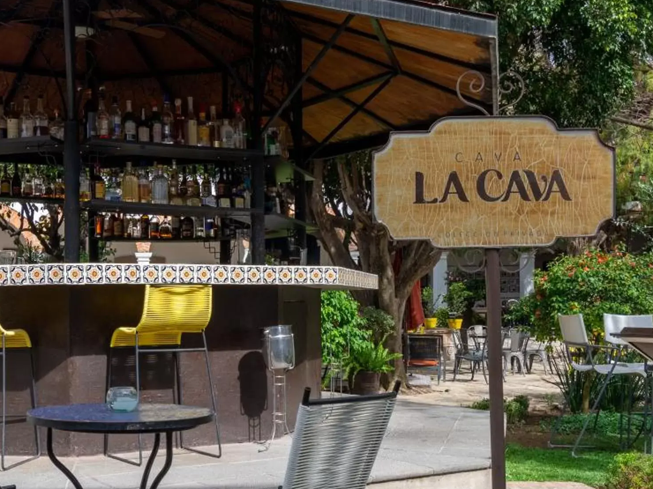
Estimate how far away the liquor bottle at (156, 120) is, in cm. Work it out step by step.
Edge pixels: (156, 103), (157, 142)
Physical size ≈ 34.4 cm
Size in pixels = √((157 − 156)² + (142 − 103)²) = 39 px
Focal length ≈ 950 px
Depth = focal length × physical size ÷ size in pixels = 950 × 34.4 ÷ 39 = 837.9 cm
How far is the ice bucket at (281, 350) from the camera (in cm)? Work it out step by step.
Edge pixels: (278, 324), (281, 371)
Physical size ≈ 30.0 cm
Size in pixels = √((281 − 278)² + (371 − 324)²) = 47 px
Depth = focal length × physical size ÷ size in pixels = 950 × 30.0 ÷ 47 = 606.4 cm
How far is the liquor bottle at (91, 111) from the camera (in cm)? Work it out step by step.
Edge pixels: (91, 90), (90, 139)
Physical size ≈ 37.6 cm
Size in pixels = √((91 − 90)² + (139 − 90)²) = 49 px
Depth = focal length × physical size ÷ size in pixels = 950 × 37.6 ÷ 49 = 729.0 cm
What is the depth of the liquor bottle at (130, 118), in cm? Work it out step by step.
Edge pixels: (130, 100), (130, 141)
Physical size ≈ 35.3 cm
Size in pixels = 141 − 100 = 41 px
Depth = focal length × physical size ÷ size in pixels = 950 × 35.3 ÷ 41 = 817.9 cm
